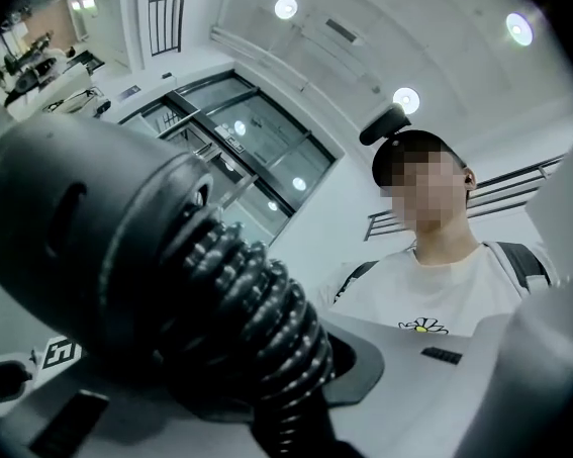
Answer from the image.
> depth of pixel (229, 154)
243.7 centimeters
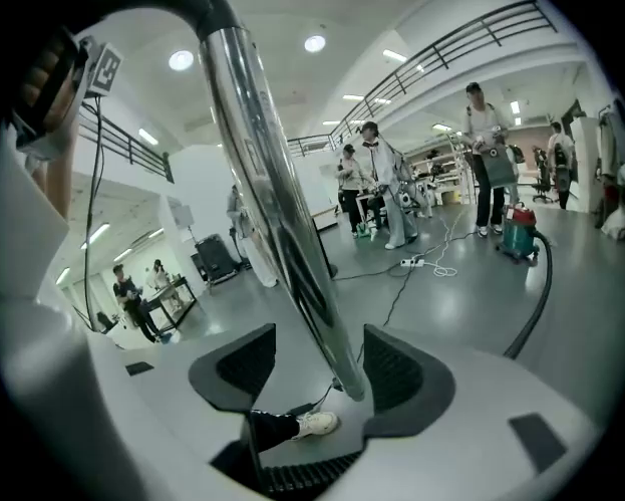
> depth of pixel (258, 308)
165.6 centimeters
